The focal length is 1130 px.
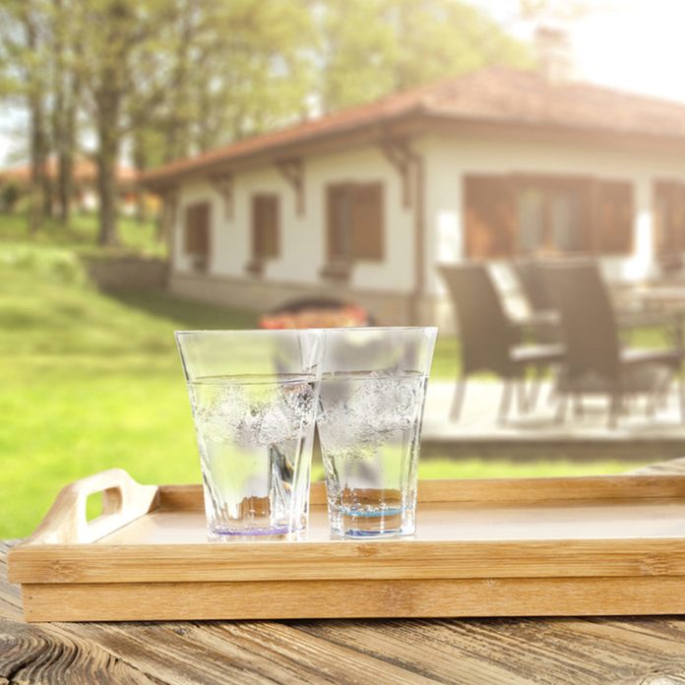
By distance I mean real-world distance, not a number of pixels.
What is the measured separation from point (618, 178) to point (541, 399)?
7132mm

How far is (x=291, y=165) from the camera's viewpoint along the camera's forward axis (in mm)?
14523

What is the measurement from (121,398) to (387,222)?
4583 mm

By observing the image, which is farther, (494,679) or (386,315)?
(386,315)

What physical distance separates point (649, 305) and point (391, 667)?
7.94 metres

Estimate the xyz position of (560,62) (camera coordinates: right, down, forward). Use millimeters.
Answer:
(2816, -3616, 14641)

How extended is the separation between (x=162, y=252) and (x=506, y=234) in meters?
15.2

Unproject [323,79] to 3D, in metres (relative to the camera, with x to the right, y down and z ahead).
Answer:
(-0.49, -6.70, 28.83)

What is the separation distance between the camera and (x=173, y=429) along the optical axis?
7129 millimetres

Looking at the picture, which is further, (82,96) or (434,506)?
(82,96)

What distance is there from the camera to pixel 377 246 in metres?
12.6

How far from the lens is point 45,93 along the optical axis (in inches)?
945

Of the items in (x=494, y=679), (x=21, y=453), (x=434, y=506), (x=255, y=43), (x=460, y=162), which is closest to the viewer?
(x=494, y=679)

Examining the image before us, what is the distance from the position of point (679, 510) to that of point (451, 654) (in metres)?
0.36

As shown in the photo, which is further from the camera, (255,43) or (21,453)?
(255,43)

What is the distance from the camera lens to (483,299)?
5840 millimetres

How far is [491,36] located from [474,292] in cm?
2769

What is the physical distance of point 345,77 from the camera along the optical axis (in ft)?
92.6

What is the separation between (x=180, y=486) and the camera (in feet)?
3.26

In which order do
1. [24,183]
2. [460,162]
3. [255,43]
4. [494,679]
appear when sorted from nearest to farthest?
[494,679] → [460,162] → [255,43] → [24,183]

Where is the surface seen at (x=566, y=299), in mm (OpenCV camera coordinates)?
(1076, -206, 5445)

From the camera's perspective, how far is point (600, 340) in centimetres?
541

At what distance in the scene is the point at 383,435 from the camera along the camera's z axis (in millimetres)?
807
